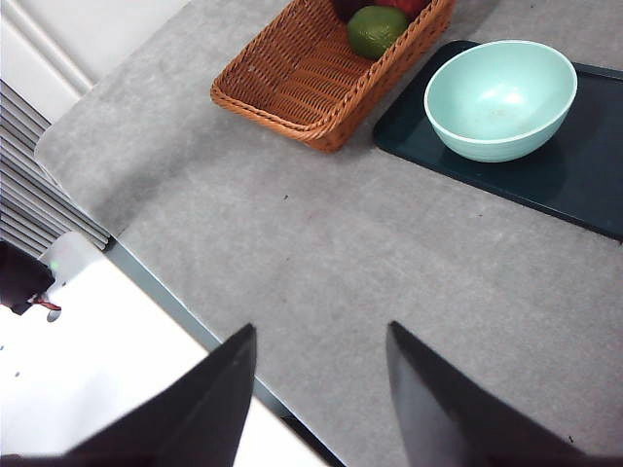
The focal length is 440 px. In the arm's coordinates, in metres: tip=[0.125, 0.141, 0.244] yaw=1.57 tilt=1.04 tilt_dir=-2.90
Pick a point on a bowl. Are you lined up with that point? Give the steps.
Bowl: at (498, 99)
Going straight down, the gripper lands at: (445, 462)
Gap right in the image: about 0.103 m
Gap up in the image: about 0.302 m
Image right, in the arm's axes = (cos(yaw), sin(yaw)) = (cos(1.57), sin(1.57)) = (0.001, 1.000)
Image up, in the arm's axes = (-sin(yaw), cos(yaw)) = (-1.000, 0.001)
Move = gap right * image right + gap up * image up = 0.103 * (0.001, 1.000) + 0.302 * (-1.000, 0.001) = (-0.302, 0.103) m
Target = tip + move = (0.125, 0.141) + (-0.302, 0.103) = (-0.177, 0.244) m
Distance to move = sqrt((-0.302)^2 + 0.103^2) = 0.319 m
Lined up (within 0.02 m)? 0.319 >= 0.02, so no
